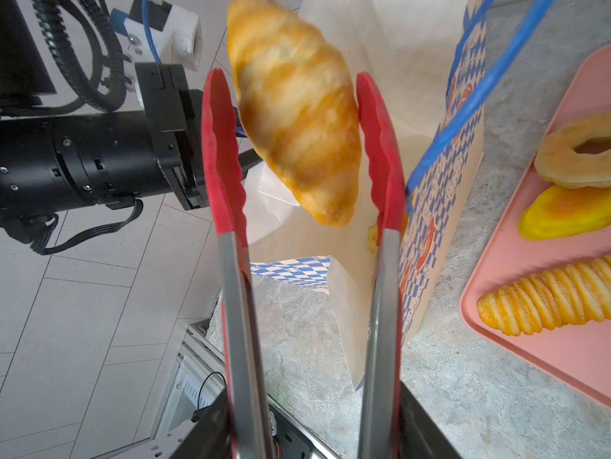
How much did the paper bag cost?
Can't tell from the photo
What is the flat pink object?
A tray
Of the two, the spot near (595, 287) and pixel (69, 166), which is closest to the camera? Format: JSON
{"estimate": "pixel (69, 166)"}
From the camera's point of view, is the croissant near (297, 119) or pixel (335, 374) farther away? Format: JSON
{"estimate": "pixel (335, 374)"}
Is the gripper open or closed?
It is partly open, with its jaws on either side of a golden pastry.
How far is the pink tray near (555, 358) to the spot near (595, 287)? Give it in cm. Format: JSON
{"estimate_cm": 8.8}
